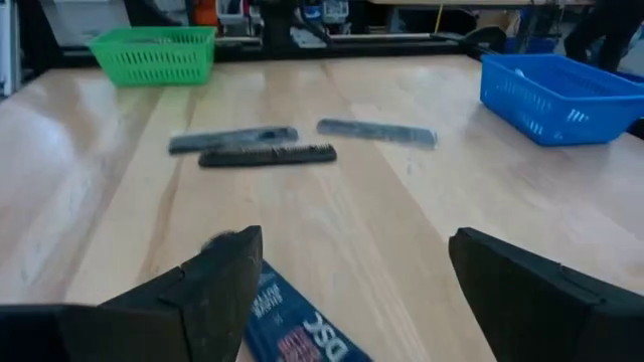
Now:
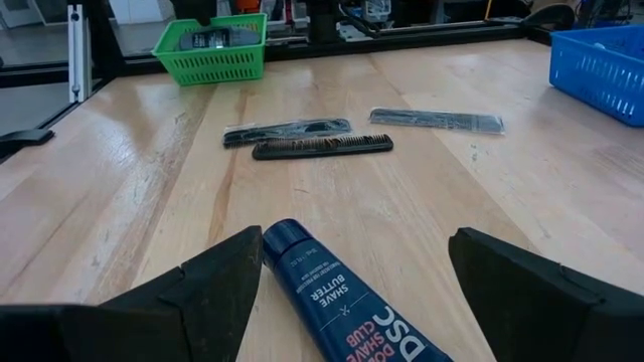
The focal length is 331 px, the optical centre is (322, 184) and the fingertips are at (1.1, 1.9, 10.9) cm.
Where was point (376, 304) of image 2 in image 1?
[307, 311]
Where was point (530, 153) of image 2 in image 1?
[457, 167]
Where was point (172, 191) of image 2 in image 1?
[113, 198]
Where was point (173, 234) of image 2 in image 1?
[111, 245]
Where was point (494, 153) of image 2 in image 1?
[427, 166]
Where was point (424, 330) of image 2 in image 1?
[349, 334]
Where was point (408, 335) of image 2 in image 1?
[334, 338]
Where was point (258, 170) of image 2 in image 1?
[204, 178]
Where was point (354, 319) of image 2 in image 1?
[286, 325]
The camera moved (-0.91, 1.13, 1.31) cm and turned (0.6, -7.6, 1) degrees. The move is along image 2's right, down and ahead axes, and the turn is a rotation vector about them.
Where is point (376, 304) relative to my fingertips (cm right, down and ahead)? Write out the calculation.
Match in image 1: (307, 311)
Lens distortion: small
Corrected for the turn = (307, 311) rotated by (-0.6, 7.6, -1) degrees = (353, 315)
Shift in x = 353 - 376 = -23 px
Pixels from centre = 353 - 322 = 31 px
Depth = (focal length * move right - pixels from centre * move ahead) / shift = (331 * (-0.91) - 31 * 1.31) / (-23) = (-301.21 - 40.61) / (-23) = -341.82 / (-23) = 14.9 cm
Right of the camera = (x - centre x) * depth / focal length = (376 - 322) * 14.9 / 331 = 2.4 cm
Down from the camera = (y - centre y) * depth / focal length = (304 - 184) * 14.9 / 331 = 5.4 cm
From the fingertips = (right, down, depth) - fingertips = (2.4, 5.4, 14.9) - (1.1, 1.9, 10.9) = (1.3, 3.5, 4.0) cm
Between the fingers? no
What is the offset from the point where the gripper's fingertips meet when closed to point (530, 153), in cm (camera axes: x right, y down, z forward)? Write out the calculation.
Match in image 1: (457, 167)
Lens distortion: small, but the point shifts too little to triangulate reliably
Estimated depth: about 27.6 cm
Right of the camera: about 17.6 cm
Down from the camera: about -2.6 cm
From the fingertips = (right, down, depth) - fingertips = (17.6, -2.6, 27.6) - (1.1, 1.9, 10.9) = (16.5, -4.5, 16.7) cm
Between the fingers? no
